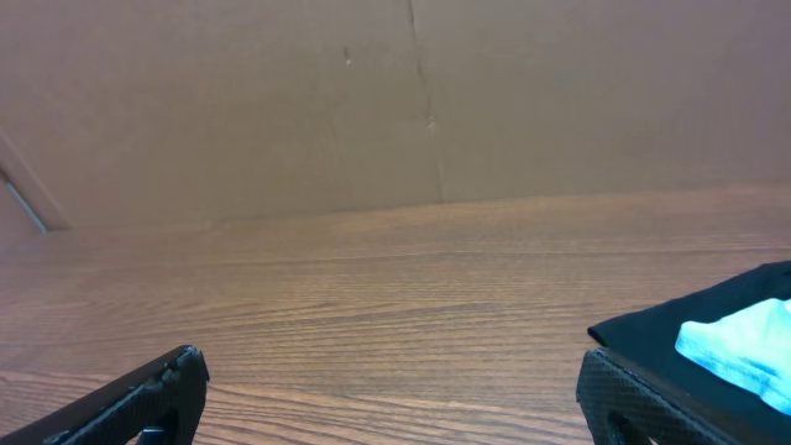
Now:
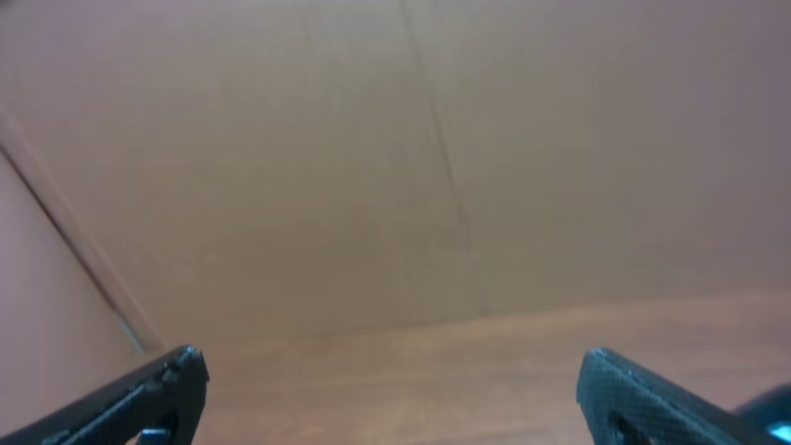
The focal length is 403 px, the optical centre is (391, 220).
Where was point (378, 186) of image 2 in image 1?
[324, 24]
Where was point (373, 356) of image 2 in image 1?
[305, 239]
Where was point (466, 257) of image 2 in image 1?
[424, 129]
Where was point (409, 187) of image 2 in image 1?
[362, 28]
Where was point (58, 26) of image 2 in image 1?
out of view
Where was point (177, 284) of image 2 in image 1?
[79, 148]
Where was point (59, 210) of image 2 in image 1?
out of view
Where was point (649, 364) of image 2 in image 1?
[620, 249]
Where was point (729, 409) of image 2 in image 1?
[708, 290]
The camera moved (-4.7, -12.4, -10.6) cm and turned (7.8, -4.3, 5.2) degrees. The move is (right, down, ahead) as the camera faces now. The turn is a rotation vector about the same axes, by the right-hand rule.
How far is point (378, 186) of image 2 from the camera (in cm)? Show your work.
Match in image 1: (324, 24)
Lens distortion: small
Without the rotation = (324, 24) rotated by (-7.8, 4.3, -5.2) degrees = (344, 95)
Shift in y = 95 − 186 = -91 px
Pixels from centre = 95 − 220 = -125 px
Depth = (focal length × move down − pixels from centre × move ahead) / shift = (403 × (-12.4) − (-125) × (-10.6)) / (-91) = (-4997.2 − 1325) / (-91) = -6322.2 / (-91) = 69.5 cm
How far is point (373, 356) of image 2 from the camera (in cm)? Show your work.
Match in image 1: (305, 239)
Lens distortion: small
Without the rotation = (305, 239) rotated by (-7.8, 4.3, -5.2) degrees = (340, 300)
Shift in y = 300 − 356 = -56 px
Pixels from centre = 300 − 220 = 80 px
Depth = (focal length × move down − pixels from centre × move ahead) / shift = (403 × (-12.4) − 80 × (-10.6)) / (-56) = (-4997.2 − (-848)) / (-56) = -4149.2 / (-56) = 74.1 cm
